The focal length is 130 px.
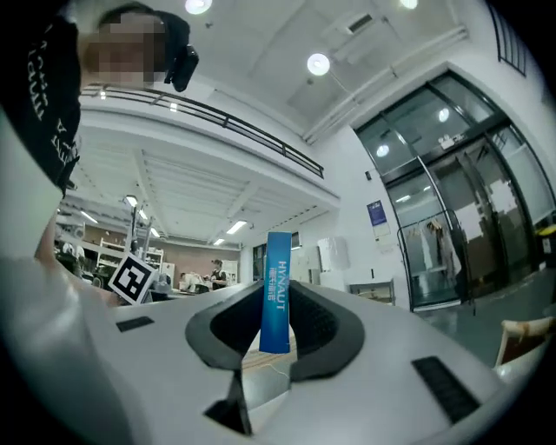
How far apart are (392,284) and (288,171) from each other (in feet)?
7.99

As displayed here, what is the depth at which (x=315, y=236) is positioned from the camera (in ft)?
10.46

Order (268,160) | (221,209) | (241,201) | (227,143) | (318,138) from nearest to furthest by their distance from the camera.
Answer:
(227,143), (268,160), (241,201), (221,209), (318,138)

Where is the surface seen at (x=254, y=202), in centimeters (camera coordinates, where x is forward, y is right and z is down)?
(288.7, -57.4, -34.6)

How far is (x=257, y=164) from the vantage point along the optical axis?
1706 mm

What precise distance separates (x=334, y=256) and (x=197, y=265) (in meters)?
5.23

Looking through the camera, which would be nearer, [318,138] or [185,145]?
[185,145]

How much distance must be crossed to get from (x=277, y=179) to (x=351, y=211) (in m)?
1.75

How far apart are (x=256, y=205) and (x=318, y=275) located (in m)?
2.03

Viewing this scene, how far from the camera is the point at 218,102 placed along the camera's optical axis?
2.19 metres

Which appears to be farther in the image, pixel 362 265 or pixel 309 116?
pixel 309 116

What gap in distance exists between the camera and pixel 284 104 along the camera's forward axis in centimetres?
336.0

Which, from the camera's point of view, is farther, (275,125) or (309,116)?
(309,116)

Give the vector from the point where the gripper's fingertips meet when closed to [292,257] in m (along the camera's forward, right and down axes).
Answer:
(3.016, 0.315, 0.932)

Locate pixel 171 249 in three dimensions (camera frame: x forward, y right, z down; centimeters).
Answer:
(433.7, -436.5, 130.8)

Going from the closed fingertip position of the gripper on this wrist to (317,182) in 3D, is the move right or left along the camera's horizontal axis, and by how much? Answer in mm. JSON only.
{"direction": "right", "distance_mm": 717}

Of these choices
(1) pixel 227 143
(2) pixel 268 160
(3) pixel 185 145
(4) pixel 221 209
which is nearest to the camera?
(3) pixel 185 145

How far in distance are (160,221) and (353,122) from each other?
6.18m

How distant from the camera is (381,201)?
6.816 feet

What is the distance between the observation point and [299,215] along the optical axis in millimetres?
3725

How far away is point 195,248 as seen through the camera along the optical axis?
4.94 m

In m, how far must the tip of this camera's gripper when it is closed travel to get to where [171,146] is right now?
1.74

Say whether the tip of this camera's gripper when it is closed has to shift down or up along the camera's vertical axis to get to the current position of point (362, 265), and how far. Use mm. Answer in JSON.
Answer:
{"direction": "down", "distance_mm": 844}

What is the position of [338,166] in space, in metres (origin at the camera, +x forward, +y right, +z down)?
(3.035, 1.481, -1.292)

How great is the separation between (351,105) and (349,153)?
1354 mm

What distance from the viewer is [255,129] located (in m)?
2.27

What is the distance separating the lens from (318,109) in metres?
3.50
